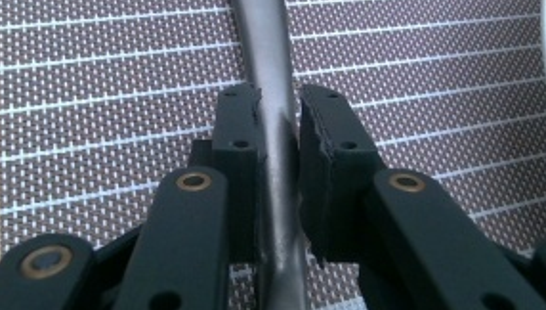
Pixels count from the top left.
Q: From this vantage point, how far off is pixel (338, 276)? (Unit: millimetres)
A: 105 mm
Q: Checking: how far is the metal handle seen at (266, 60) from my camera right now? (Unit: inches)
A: 4 in
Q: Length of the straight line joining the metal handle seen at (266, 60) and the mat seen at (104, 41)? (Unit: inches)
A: 2 in
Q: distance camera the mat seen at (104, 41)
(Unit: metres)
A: 0.11 m
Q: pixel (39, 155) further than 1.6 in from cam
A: Yes
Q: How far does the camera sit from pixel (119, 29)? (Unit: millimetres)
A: 115 mm
